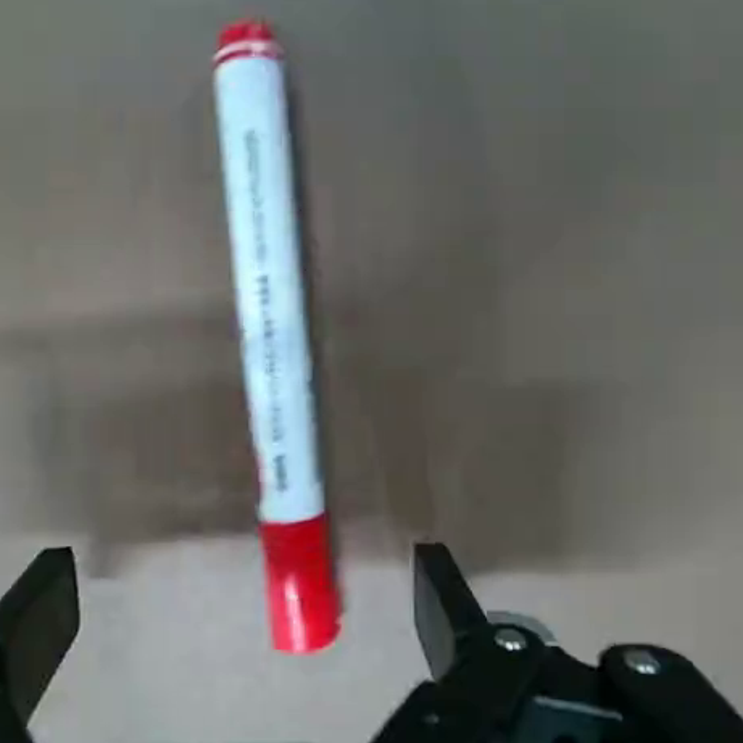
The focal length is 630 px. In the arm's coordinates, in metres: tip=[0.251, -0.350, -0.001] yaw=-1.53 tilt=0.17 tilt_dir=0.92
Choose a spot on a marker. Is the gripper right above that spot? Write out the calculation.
Marker: at (250, 58)
Where the gripper would land: (248, 587)
Offset right in the picture ≈ 0.005 m
Offset up in the picture ≈ 0.123 m
Picture right, in the arm's axes = (cos(yaw), sin(yaw)) = (cos(-1.53), sin(-1.53)) = (0.041, -0.999)
Picture up, in the arm's axes = (-sin(yaw), cos(yaw)) = (0.999, 0.041)
Move = offset right * picture right + offset up * picture up = 0.005 * (0.041, -0.999) + 0.123 * (0.999, 0.041) = (0.123, 0.000) m
New position = tip + move = (0.251, -0.350) + (0.123, 0.000) = (0.374, -0.350) m
Length of the move = sqrt(0.123^2 + 0.000^2) = 0.123 m
Lined up (within 0.02 m)? 0.123 >= 0.02, so no
